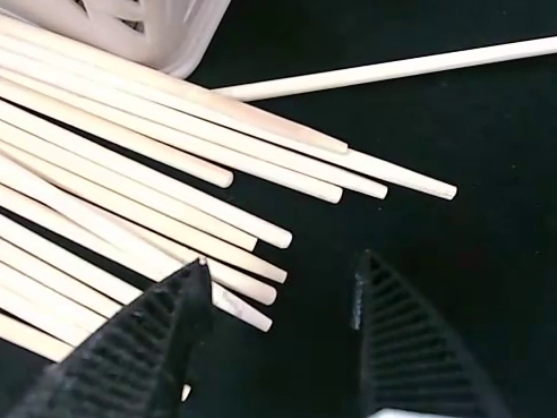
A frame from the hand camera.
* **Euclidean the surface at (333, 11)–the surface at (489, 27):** 5.5 cm
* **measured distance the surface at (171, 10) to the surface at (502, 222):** 12.2 cm
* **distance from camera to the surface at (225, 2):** 16.9 cm
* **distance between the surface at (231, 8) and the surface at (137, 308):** 11.0 cm
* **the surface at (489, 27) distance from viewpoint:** 18.4 cm
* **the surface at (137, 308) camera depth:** 10.9 cm
